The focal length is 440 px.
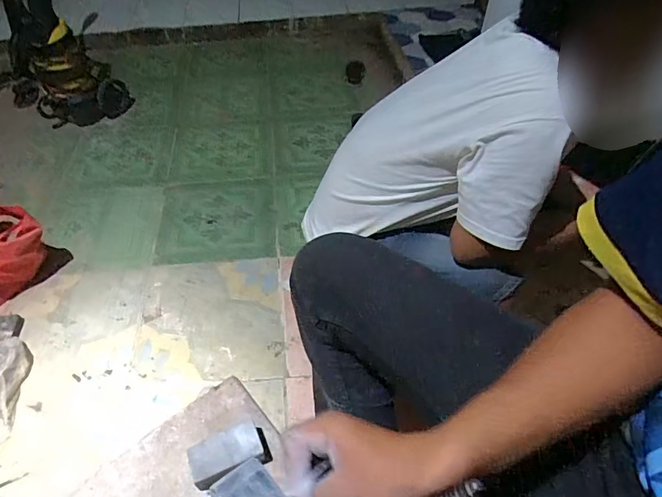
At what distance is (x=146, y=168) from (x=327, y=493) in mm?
1519

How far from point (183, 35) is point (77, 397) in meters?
1.96

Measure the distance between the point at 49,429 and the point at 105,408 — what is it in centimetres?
12.9

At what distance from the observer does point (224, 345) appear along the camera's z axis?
3.716ft

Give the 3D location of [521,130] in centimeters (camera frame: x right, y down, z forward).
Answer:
(27.9, -17.4, 68.7)

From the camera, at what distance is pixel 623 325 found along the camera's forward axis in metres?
0.38

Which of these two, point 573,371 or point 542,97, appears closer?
point 573,371

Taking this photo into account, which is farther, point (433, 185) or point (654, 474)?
point (433, 185)

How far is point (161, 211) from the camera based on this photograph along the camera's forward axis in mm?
1454

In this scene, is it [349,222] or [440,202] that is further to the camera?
[349,222]

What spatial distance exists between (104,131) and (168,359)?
1.10m

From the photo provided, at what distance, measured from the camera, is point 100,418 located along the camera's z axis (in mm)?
994

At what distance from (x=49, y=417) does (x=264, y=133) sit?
4.049ft

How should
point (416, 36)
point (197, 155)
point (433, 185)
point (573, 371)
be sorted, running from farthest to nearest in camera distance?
point (416, 36) → point (197, 155) → point (433, 185) → point (573, 371)

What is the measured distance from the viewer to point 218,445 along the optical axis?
0.54m

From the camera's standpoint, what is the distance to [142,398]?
102.9 centimetres

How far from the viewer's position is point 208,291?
1248 millimetres

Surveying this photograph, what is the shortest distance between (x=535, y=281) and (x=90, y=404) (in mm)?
1013

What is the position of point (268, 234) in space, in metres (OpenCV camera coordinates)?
(-0.209, -0.044, 1.420)

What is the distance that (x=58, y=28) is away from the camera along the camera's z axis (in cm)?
151.1

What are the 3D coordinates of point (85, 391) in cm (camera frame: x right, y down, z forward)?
(-61.0, 35.4, 103.2)

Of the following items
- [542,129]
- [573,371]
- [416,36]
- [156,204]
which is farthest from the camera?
[416,36]

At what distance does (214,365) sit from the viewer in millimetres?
1094
